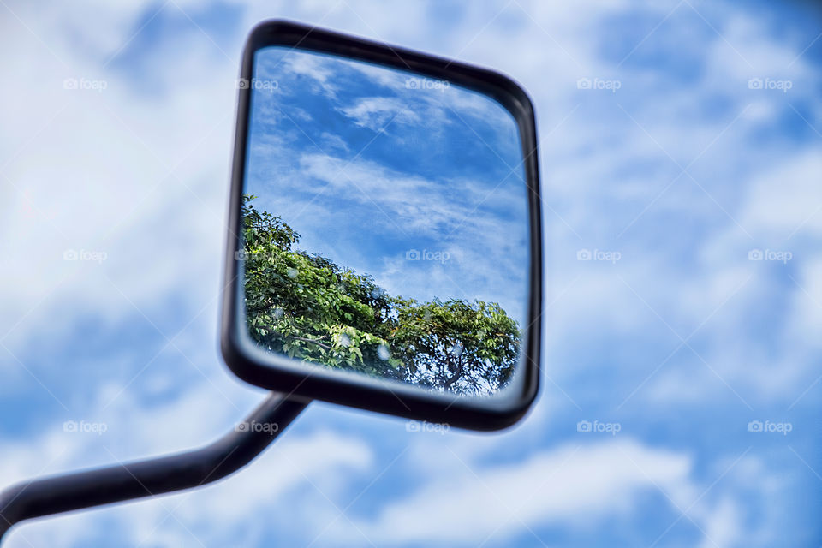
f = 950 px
From the lens, the black mirror frame is about 46.4 centimeters away.
From the lens, the surface at x=388, y=332 is about 52.0 centimeters away.
The distance between the lens and the surface at x=367, y=184 is 58.4 centimeters.
The camera sees the surface at x=262, y=254 at a depth of 51.6 centimeters.
The picture puts the surface at x=410, y=239 at a depth of 56.7 centimeters.
